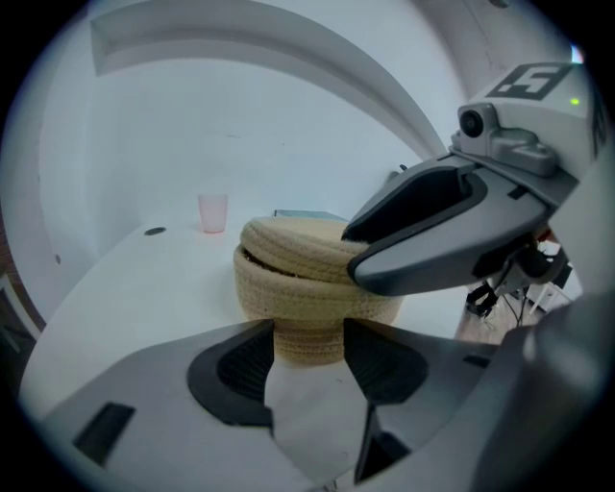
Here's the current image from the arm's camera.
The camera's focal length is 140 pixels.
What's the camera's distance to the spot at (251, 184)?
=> 46.4 centimeters
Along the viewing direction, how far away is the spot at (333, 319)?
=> 9.7 centimeters
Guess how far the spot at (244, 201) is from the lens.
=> 47.7 centimeters
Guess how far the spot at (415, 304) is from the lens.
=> 19.2 centimeters
